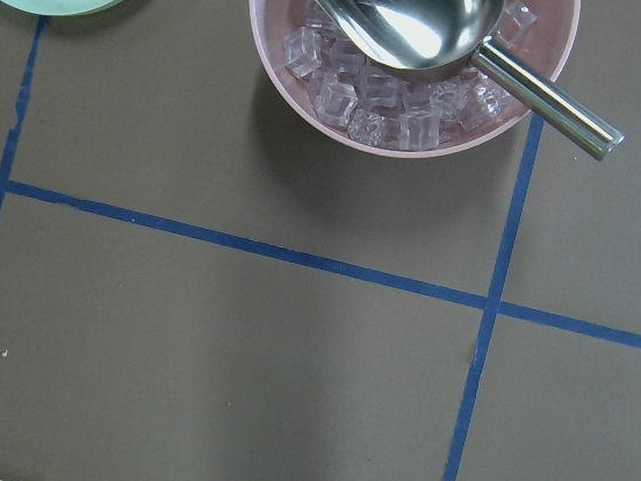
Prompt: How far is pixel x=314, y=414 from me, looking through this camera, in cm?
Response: approximately 42 centimeters

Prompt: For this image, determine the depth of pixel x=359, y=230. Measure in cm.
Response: approximately 42 centimeters

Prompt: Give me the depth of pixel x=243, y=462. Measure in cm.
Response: approximately 42 centimeters

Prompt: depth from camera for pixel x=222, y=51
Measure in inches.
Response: approximately 17 inches

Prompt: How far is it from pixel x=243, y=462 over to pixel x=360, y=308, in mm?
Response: approximately 152 millimeters

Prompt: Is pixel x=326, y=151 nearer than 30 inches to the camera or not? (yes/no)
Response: yes

